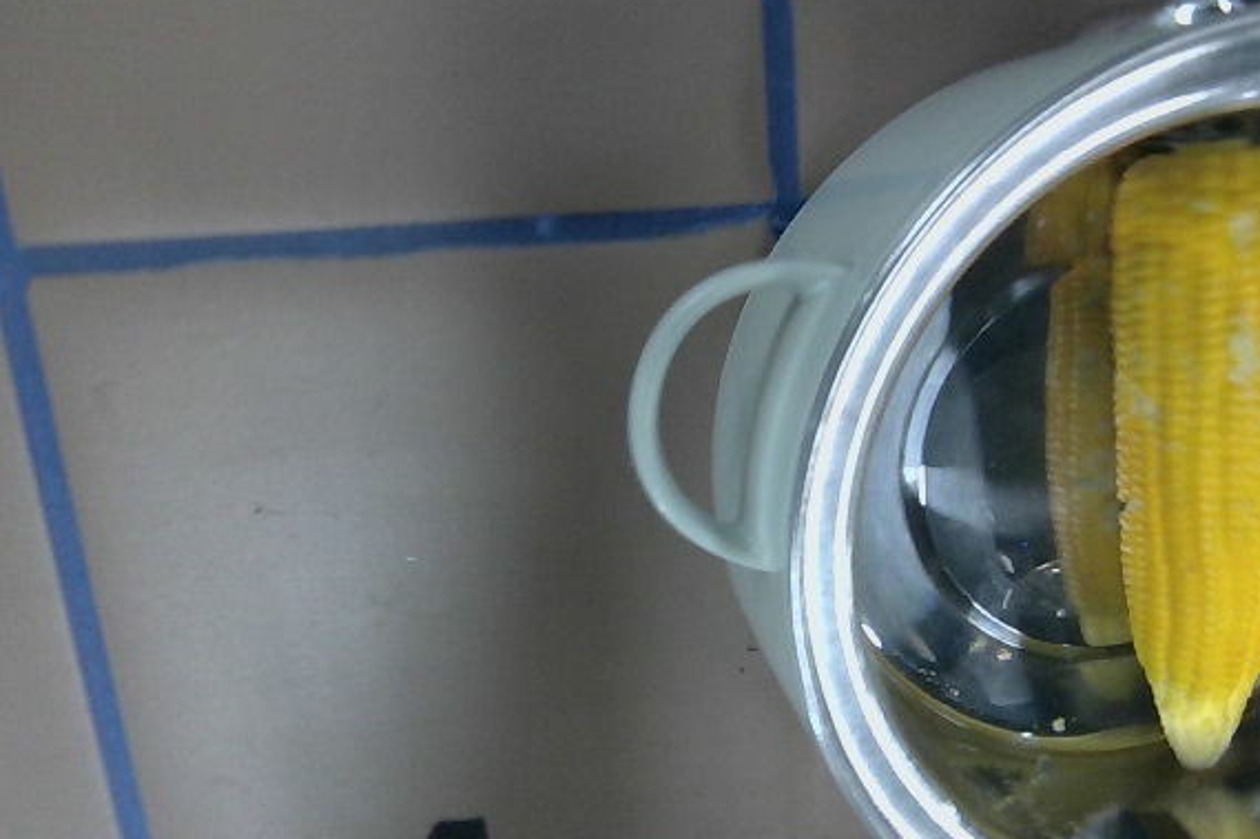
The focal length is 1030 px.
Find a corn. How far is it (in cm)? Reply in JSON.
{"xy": [1212, 218], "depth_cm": 25.8}
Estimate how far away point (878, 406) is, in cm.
22.0
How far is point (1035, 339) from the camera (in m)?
0.318
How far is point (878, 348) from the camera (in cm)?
21.5
